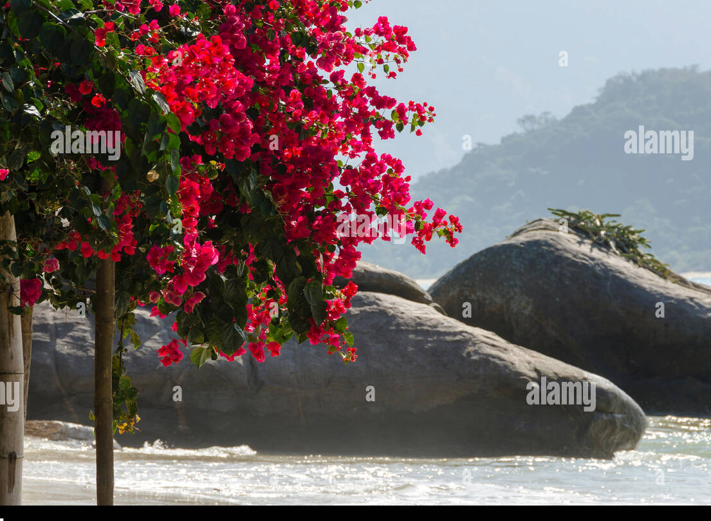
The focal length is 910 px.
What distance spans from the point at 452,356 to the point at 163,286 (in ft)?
20.9

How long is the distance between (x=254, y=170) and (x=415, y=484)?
5.15 metres

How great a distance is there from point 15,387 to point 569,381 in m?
6.92

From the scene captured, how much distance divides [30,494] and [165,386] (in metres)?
3.13

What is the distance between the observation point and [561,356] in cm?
1352

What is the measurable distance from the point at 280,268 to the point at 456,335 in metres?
6.51

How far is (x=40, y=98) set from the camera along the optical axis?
119 inches

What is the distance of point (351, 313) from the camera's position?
10.3m

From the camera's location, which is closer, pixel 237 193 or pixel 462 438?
pixel 237 193

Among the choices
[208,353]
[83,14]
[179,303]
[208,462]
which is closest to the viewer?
[83,14]

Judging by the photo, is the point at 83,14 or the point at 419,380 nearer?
the point at 83,14

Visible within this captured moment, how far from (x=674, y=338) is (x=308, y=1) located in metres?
10.7

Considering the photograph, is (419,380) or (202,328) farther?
(419,380)

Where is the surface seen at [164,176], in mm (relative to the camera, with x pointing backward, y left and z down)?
(-2859, 598, -262)

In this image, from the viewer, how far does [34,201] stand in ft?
12.5

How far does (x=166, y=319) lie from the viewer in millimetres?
10440

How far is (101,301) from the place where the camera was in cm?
397

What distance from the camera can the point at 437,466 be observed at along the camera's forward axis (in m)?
9.23

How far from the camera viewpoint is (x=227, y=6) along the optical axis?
3674 millimetres

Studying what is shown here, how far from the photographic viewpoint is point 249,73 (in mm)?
3840

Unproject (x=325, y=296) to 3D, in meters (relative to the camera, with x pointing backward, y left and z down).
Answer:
(-3.89, 0.13, 0.15)

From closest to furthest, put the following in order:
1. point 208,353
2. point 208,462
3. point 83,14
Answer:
point 83,14 < point 208,353 < point 208,462

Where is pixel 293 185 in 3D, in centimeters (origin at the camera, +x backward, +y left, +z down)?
(-374, 25, -31)
